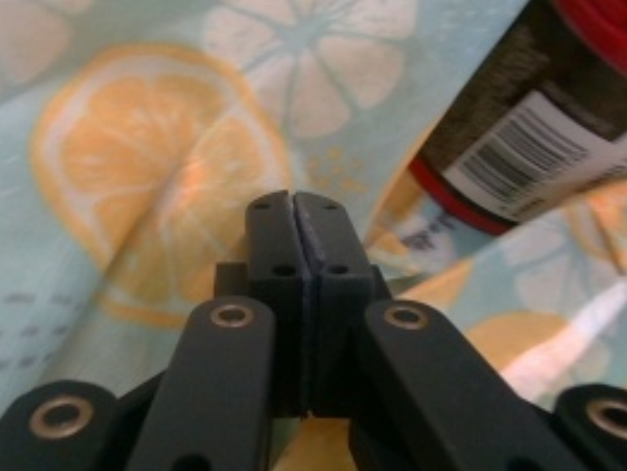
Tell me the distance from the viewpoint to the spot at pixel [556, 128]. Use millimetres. ~116 mm
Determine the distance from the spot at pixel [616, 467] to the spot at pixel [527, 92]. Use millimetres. ~81 mm
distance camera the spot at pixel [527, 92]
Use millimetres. ~115 mm
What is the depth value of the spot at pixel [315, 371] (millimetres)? ~84 mm
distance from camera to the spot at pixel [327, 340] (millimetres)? ~83 mm
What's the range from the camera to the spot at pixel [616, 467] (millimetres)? ~56 mm
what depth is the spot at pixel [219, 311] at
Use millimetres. ~76 mm
